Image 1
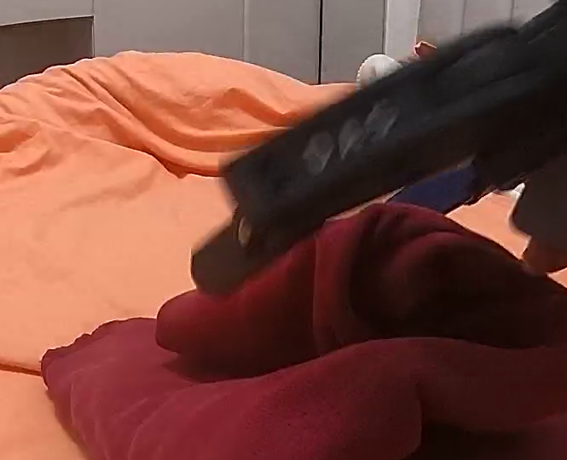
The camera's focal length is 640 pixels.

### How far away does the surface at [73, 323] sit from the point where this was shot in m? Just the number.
0.430

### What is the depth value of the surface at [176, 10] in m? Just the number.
1.842

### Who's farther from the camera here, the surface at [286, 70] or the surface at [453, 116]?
surface at [286, 70]

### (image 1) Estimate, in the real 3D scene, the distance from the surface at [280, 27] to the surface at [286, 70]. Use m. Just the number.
0.146

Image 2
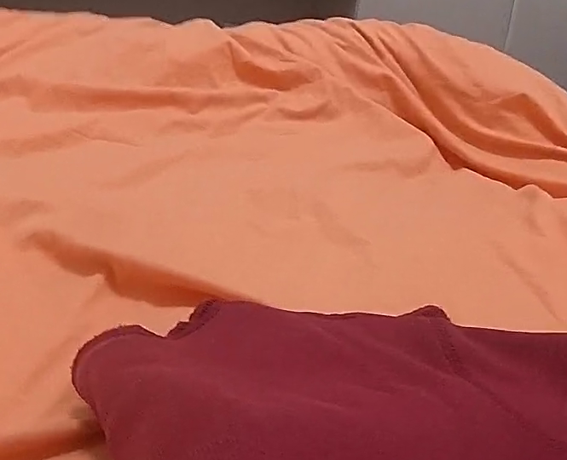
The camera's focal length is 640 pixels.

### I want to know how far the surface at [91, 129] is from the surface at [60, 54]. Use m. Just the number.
0.288

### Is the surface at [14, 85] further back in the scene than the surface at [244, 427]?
yes

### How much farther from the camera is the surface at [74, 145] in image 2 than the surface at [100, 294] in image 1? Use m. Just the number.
0.139

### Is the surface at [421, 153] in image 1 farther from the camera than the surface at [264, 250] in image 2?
no

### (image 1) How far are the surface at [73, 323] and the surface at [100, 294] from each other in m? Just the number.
0.052

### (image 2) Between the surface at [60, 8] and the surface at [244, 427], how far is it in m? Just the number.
1.834

